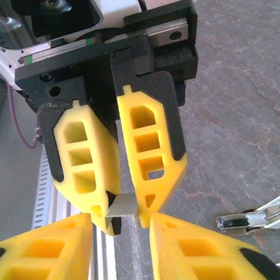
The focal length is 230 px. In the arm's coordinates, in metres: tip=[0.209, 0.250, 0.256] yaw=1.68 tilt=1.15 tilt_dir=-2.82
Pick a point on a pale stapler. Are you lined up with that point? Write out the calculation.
Pale stapler: pixel (260, 215)
Spot straight below the gripper: (208, 278)
Error right in the picture ≈ 0.075 m
Error up in the picture ≈ 0.057 m
Picture right, in the arm's axes = (cos(yaw), sin(yaw)) = (cos(1.68), sin(1.68)) = (-0.109, 0.994)
Picture up, in the arm's axes = (-sin(yaw), cos(yaw)) = (-0.994, -0.109)
Move = error right × picture right + error up × picture up = 0.075 × (-0.109, 0.994) + 0.057 × (-0.994, -0.109) = (-0.065, 0.068) m
Goal = tip + move = (0.209, 0.250) + (-0.065, 0.068) = (0.144, 0.318) m
Distance to move = √((-0.065)² + 0.068²) = 0.094 m
Lined up (within 0.02 m)? 0.094 ≥ 0.02, so no
